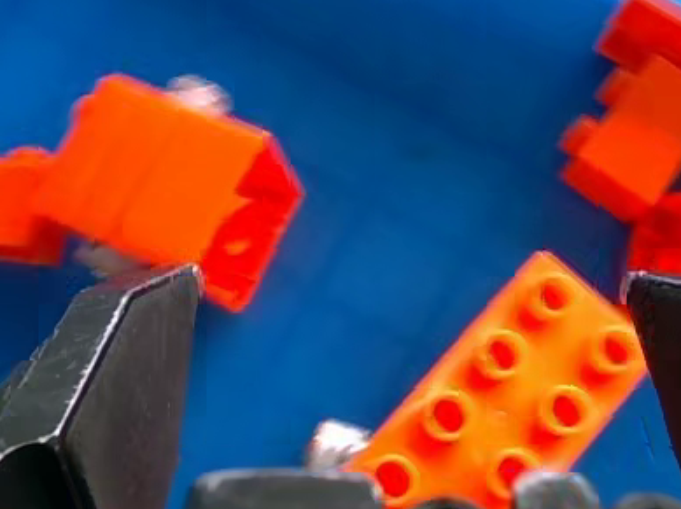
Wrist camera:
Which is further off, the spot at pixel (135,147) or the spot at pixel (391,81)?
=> The spot at pixel (391,81).
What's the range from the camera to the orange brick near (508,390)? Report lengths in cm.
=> 12.6 cm.
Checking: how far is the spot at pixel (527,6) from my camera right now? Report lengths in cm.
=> 16.8 cm.
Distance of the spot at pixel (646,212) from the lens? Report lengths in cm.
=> 14.9 cm.
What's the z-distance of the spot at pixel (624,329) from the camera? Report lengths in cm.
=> 12.8 cm.
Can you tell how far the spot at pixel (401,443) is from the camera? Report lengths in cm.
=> 12.4 cm.
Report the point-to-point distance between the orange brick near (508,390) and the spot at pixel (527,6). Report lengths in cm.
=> 9.6 cm.
